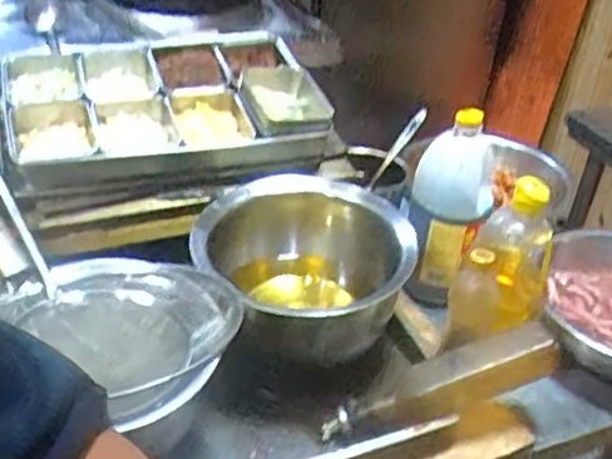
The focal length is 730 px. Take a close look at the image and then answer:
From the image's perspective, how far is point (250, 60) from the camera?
1.122 m

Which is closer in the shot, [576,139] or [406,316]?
[406,316]

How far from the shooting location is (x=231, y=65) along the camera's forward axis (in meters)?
1.127

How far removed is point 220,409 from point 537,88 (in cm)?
170.0

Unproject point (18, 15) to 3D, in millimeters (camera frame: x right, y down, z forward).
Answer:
(-799, -593, 2019)

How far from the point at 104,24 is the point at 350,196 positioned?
1294 millimetres

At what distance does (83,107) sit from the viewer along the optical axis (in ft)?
3.358

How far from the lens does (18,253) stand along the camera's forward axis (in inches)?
33.43

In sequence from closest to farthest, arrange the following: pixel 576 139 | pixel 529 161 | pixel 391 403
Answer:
pixel 391 403 → pixel 529 161 → pixel 576 139

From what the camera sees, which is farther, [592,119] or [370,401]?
[592,119]

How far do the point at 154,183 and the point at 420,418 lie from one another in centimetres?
45.4

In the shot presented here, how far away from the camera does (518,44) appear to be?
1.981 m

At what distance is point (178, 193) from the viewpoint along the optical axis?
3.148 feet

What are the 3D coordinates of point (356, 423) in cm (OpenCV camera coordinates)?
(5.8, 22.0, 82.6)

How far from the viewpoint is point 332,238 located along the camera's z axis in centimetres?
100.3

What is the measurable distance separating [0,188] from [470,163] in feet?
2.011

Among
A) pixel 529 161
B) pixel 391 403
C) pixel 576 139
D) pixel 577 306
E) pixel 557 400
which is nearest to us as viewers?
pixel 391 403

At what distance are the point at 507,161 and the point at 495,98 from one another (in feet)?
3.581

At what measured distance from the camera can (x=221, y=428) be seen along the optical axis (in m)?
0.833

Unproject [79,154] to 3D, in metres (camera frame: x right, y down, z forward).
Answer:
(-0.302, -0.100, 0.972)

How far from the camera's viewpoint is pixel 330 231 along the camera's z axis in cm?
100.2

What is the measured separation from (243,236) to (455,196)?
0.300 meters

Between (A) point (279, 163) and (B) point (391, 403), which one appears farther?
(A) point (279, 163)
